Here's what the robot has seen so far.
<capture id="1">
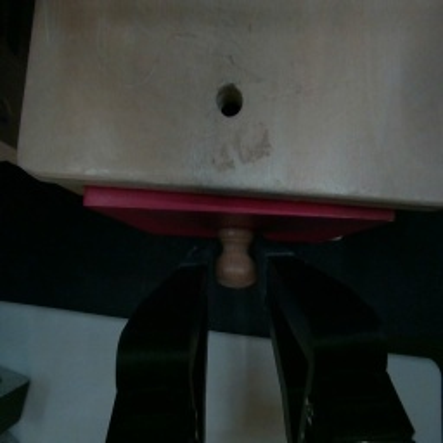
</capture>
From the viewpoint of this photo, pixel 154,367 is 7cm away.
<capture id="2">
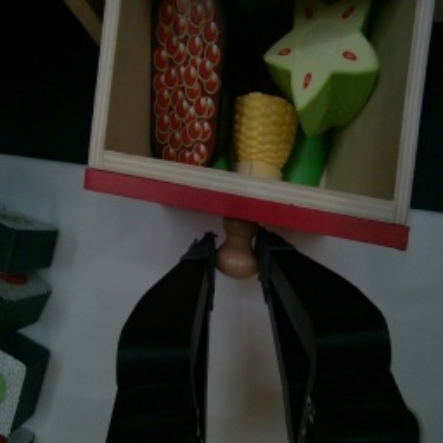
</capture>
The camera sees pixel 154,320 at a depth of 8cm.
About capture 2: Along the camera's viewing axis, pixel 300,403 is 10cm out.
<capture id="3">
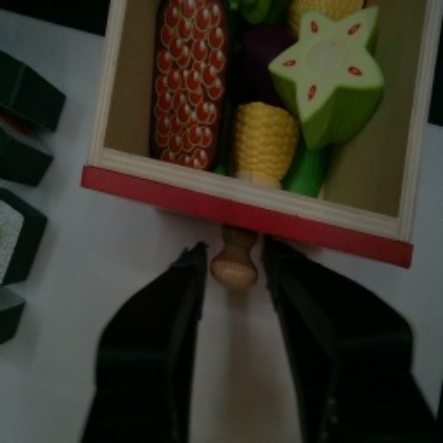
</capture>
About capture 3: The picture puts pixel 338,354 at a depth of 7cm.
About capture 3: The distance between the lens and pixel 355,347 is 7cm.
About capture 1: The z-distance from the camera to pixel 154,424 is 7cm.
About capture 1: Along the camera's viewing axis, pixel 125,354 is 7cm out.
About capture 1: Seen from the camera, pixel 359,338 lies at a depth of 7cm.
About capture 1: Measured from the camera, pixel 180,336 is 7cm away.
